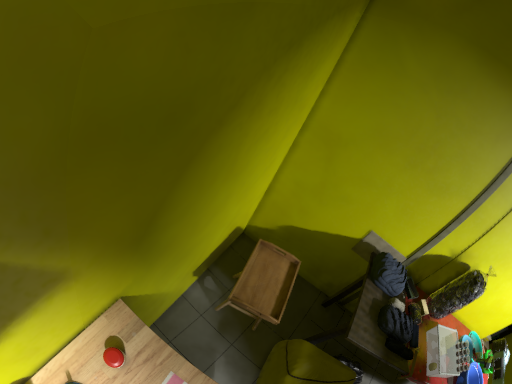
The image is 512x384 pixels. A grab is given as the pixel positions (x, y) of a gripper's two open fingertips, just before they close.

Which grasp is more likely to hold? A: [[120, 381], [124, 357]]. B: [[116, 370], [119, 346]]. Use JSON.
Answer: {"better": "B", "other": "finger_hits_object"}

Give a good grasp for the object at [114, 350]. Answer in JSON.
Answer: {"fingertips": [[112, 370], [118, 345]]}

